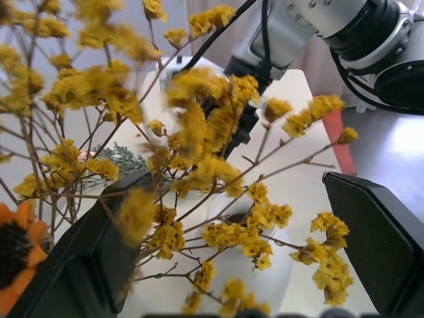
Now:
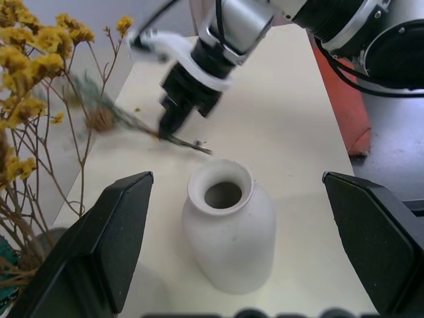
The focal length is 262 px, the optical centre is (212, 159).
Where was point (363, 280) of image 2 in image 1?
on the gripper
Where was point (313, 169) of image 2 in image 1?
[310, 206]
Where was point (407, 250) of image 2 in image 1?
on the gripper
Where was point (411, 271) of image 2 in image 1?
on the gripper
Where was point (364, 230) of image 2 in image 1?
on the gripper
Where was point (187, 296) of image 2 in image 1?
out of view
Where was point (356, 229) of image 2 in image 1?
on the gripper
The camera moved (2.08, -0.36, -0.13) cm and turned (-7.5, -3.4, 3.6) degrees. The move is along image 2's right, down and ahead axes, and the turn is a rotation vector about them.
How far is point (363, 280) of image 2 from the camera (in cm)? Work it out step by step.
Same point in image 1: it moves with the camera, so can't triangulate
Estimated depth ~ 7.8 cm
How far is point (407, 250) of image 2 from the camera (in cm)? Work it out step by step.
Same point in image 1: it moves with the camera, so can't triangulate
Estimated depth ~ 6.1 cm
